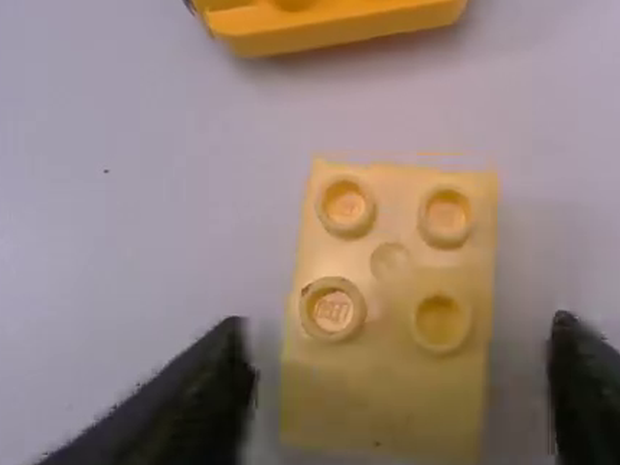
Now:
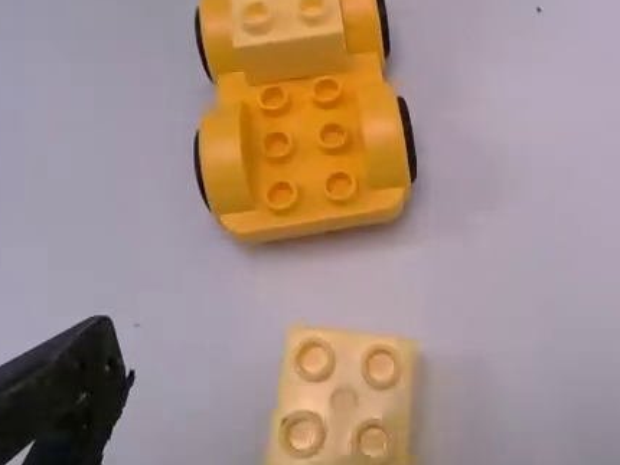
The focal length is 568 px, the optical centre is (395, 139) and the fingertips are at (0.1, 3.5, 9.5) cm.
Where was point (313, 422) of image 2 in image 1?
[348, 294]
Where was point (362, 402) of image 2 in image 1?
[419, 267]
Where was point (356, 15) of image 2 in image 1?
out of view
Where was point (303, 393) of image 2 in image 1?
[332, 254]
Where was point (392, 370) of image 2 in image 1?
[464, 221]
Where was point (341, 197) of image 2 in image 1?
out of view
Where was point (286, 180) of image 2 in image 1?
out of view
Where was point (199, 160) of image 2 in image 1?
out of view
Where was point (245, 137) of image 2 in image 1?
out of view
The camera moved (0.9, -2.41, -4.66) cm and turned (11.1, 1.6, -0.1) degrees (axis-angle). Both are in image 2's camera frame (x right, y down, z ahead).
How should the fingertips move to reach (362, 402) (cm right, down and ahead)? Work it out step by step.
Match in image 1: (419, 267)
Lens distortion: small
Corrected for the turn = (419, 267) rotated by (-11.1, -1.6, 0.1) degrees = (404, 389)
Parallax in x = 404 - 362 = 42 px
Pixels from centre = 404 - 395 = 9 px
Depth = (focal length * move right - pixels from centre * move ahead) / parallax = (568 * 0.9 - 9 * (-4.66)) / 42 = (511.2 - (-41.94)) / 42 = 553.14 / 42 = 13.2 cm
Right of the camera = (x - centre x) * depth / focal length = (362 - 395) * 13.2 / 568 = -0.8 cm
Down from the camera = (y - centre y) * depth / focal length = (402 - 139) * 13.2 / 568 = 6.1 cm
From the fingertips = (right, down, depth) - fingertips = (-0.8, 6.1, 13.2) - (0.1, 3.5, 9.5) = (-0.9, 2.6, 3.7) cm
If I closed now, would that point be between the fingertips? no
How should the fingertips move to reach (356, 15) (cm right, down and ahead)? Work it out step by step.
Match in image 1: out of view, so can't triangulate
Depth ≈ 17.5 cm
Right of the camera = (x - centre x) * depth / focal length = (356 - 395) * 17.5 / 568 = -1.2 cm
Down from the camera = (y - centre y) * depth / focal length = (15 - 139) * 17.5 / 568 = -3.8 cm
From the fingertips = (right, down, depth) - fingertips = (-1.2, -3.8, 17.5) - (0.1, 3.5, 9.5) = (-1.3, -7.3, 8.0) cm
If I closed now, would that point be between the fingertips? no
